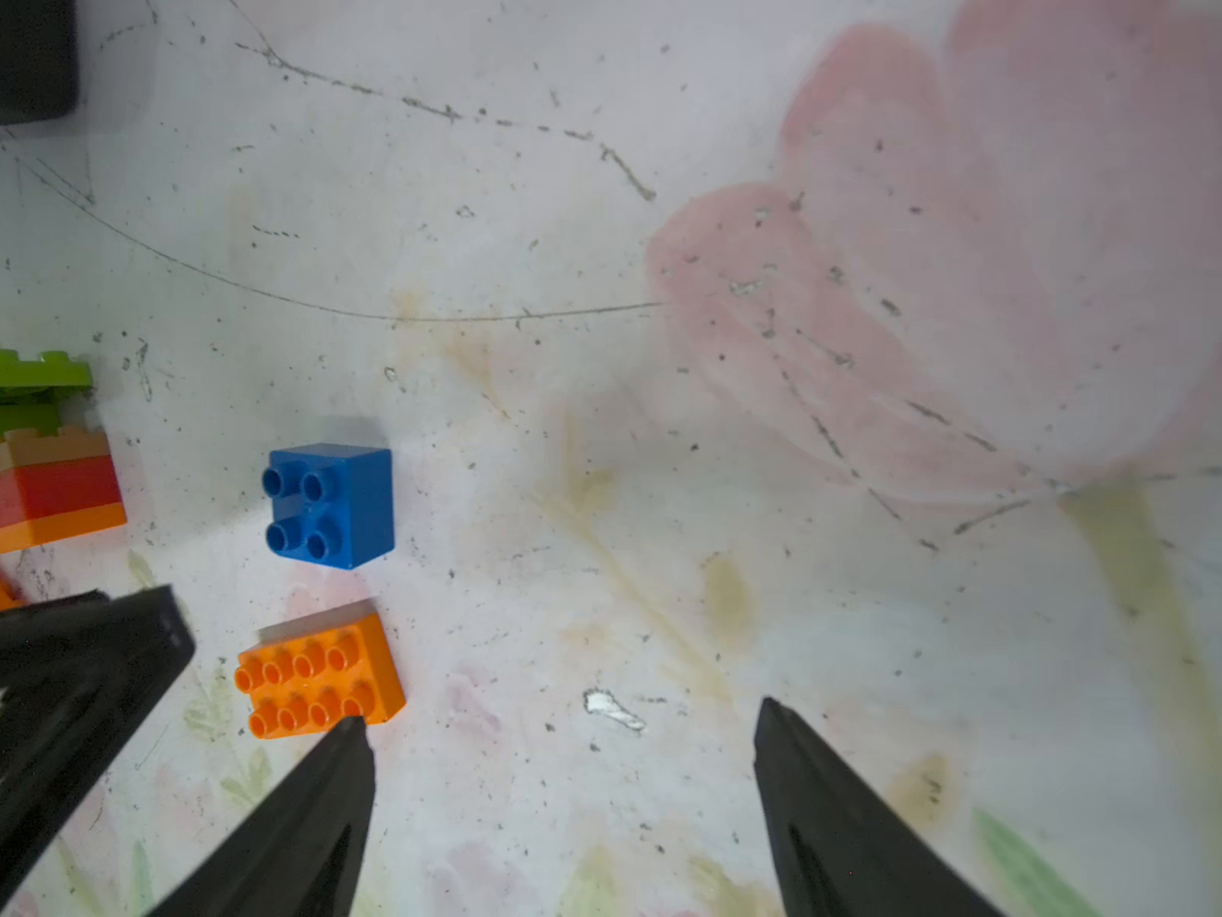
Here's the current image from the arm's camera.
The real width of the small blue lego brick at <331, 485> is roughly 4 centimetres.
Of the small blue lego brick at <331, 485> and the orange brick at <315, 679>, the one in front from the camera's view is the small blue lego brick.
